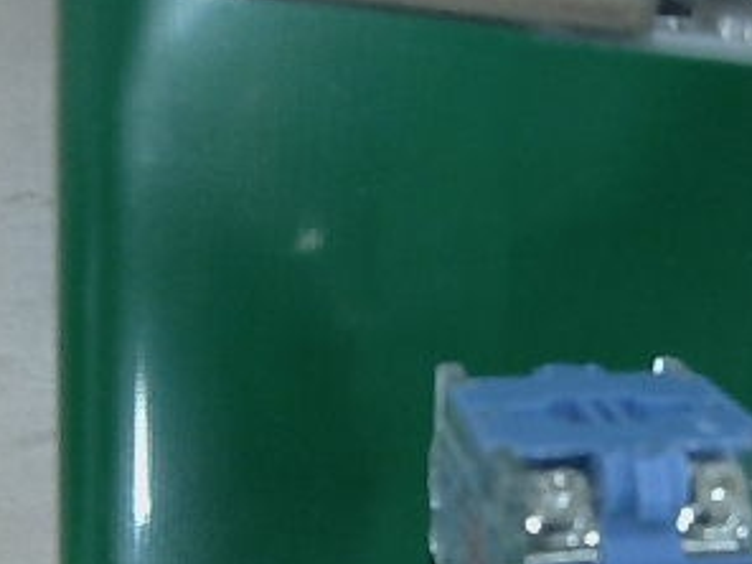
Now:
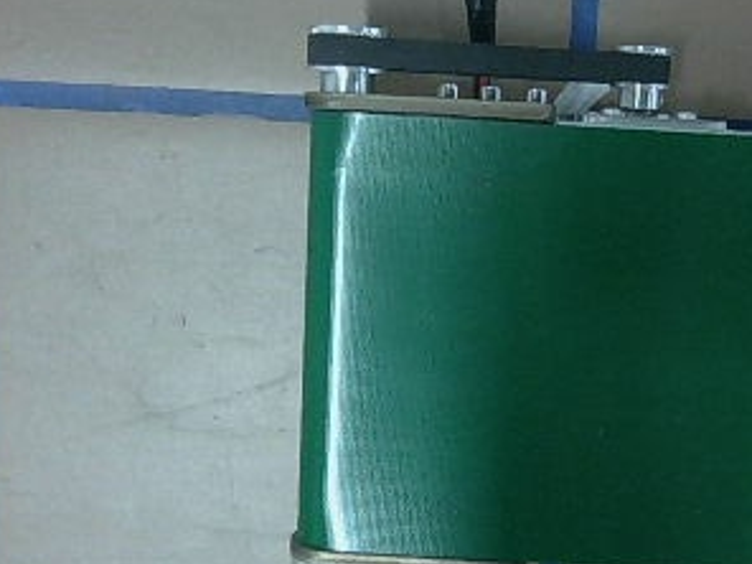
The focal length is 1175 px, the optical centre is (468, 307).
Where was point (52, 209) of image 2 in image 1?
out of view
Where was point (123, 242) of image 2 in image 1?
out of view
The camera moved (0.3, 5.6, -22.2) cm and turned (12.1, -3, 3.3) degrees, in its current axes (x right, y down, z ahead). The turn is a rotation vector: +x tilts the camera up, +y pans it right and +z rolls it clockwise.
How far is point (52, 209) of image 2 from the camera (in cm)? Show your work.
Match in image 1: out of view, so can't triangulate
Estimated depth ≈ 45.7 cm
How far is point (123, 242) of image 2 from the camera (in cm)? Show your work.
Match in image 1: out of view, so can't triangulate
Estimated depth ≈ 45.9 cm
